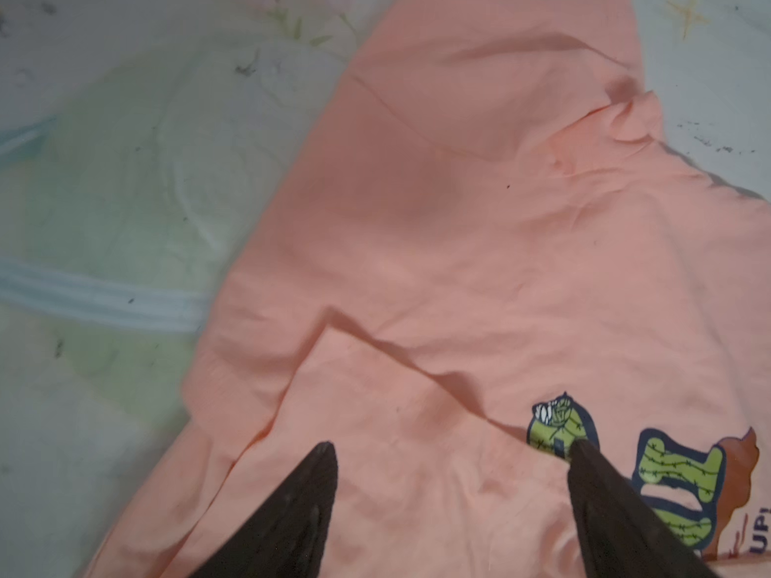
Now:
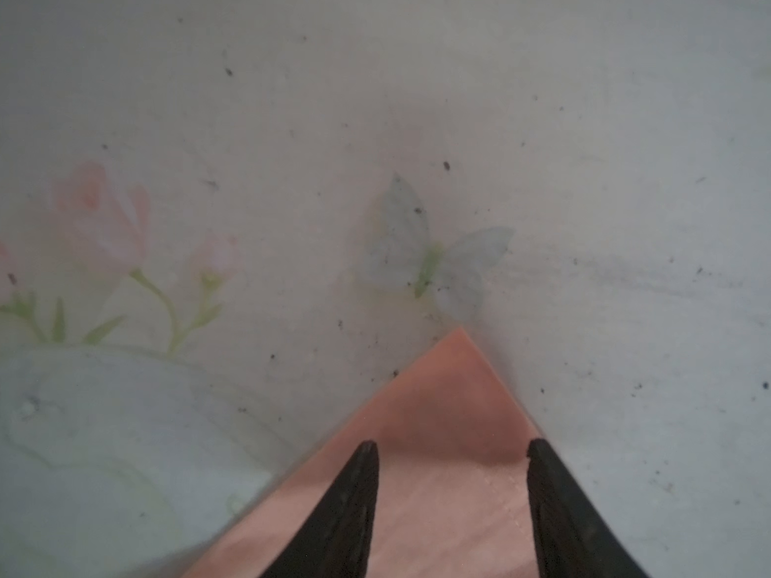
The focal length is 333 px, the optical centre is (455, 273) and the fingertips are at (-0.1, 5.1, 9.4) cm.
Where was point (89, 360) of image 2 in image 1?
[310, 54]
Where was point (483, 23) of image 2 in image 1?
out of view
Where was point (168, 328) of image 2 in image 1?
[354, 48]
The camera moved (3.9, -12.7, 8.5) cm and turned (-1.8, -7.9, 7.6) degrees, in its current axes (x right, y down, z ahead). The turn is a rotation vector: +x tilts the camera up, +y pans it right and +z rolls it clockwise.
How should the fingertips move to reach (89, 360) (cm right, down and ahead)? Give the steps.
In image 1: (310, 54)
Lens distortion: small, but non-square pixels can throw off triangulation
Depth ≈ 9.5 cm
Right of the camera ≈ -10.4 cm
Down from the camera ≈ 2.3 cm
Offset = (right, down, depth) − fingertips = (-10.4, 2.3, 9.5) − (-0.1, 5.1, 9.4) = (-10.3, -2.8, 0.1) cm
Between the fingers? no
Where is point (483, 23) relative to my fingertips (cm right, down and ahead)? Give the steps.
In image 1: out of view, so can't triangulate
Depth ≈ 10.2 cm
Right of the camera ≈ 0.9 cm
Down from the camera ≈ -7.2 cm
Offset = (right, down, depth) − fingertips = (0.9, -7.2, 10.2) − (-0.1, 5.1, 9.4) = (1.0, -12.3, 0.8) cm
Between the fingers? no
